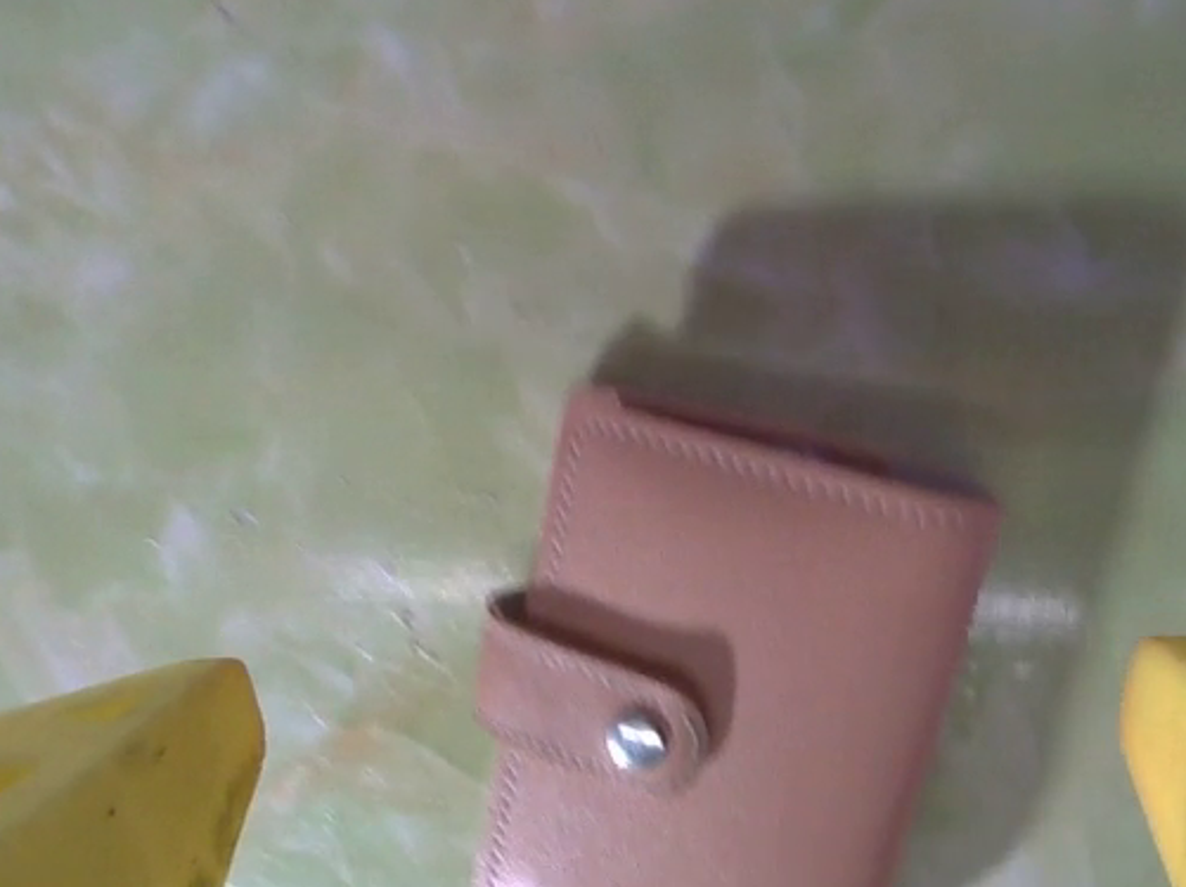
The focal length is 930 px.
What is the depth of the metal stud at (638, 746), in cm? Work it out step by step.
Real size ≈ 1.0 cm
Opposite edges: (623, 716), (649, 769)
Apparent size = √((649 − 623)² + (769 − 716)²) = 59 px
Depth = focal length × real size / apparent size = 930 × 1.0 / 59 = 15.8 cm
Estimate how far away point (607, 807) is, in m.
0.161
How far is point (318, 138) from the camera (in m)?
0.176
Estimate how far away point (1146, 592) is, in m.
0.159
